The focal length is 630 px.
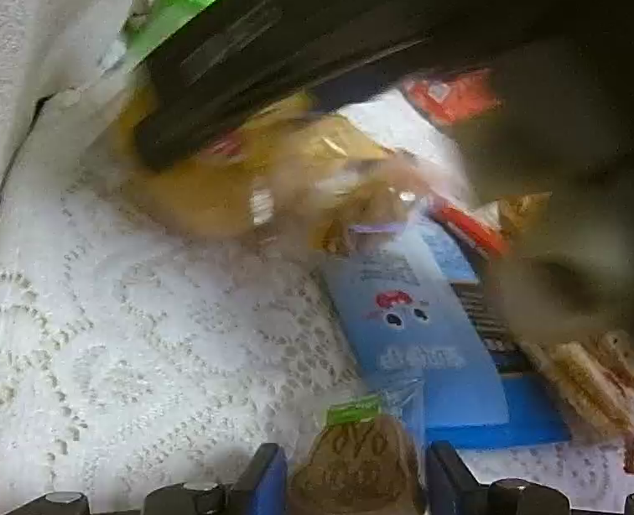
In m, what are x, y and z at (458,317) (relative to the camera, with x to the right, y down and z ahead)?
(0.054, 0.023, 0.237)

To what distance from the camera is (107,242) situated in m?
0.20

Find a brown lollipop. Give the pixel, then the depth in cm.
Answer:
[357, 484], 13.4 cm

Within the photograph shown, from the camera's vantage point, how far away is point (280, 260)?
0.24m

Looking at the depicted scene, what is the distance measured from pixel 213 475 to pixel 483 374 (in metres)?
0.11

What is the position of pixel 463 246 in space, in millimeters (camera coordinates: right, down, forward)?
(67, -6, 285)

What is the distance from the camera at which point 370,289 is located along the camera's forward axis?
0.23 m

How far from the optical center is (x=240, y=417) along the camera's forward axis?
0.17 m

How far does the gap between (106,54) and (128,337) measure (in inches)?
7.03

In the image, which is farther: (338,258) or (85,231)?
(338,258)

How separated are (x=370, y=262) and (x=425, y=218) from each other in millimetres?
61

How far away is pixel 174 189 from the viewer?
0.20 m

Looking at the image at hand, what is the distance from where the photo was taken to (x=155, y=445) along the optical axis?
0.497ft

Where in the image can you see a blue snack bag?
(424, 340)

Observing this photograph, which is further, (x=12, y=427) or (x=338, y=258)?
(x=338, y=258)

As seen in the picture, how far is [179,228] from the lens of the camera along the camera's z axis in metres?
0.22

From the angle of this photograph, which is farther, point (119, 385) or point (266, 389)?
point (266, 389)

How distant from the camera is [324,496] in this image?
5.32 inches

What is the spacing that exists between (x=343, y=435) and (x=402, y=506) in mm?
21
